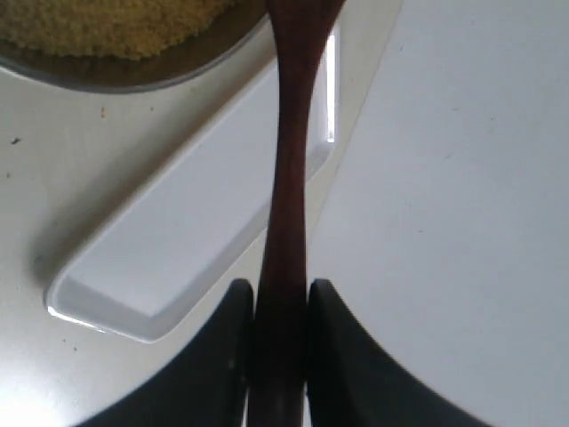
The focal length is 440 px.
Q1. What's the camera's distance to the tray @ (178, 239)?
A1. About 333 millimeters.

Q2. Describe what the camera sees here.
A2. Two black gripper fingers hold a long, glossy, dark reddish-brown utensil over a pale surface. Below it lies an empty shallow tray, and part of a metal container with yellowish-brown contents shows at the top left.

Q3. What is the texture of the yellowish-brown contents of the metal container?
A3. Grainy

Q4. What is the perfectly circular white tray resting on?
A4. The white tray is not circular but a long rectangle with rounded corners, and it rests on a pale, speckled surface.

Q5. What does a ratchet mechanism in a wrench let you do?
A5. It lets you keep turning a fastener in one direction without lifting the wrench off to reset it.

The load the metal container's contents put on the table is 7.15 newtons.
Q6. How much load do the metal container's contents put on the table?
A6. 7.15 newtons

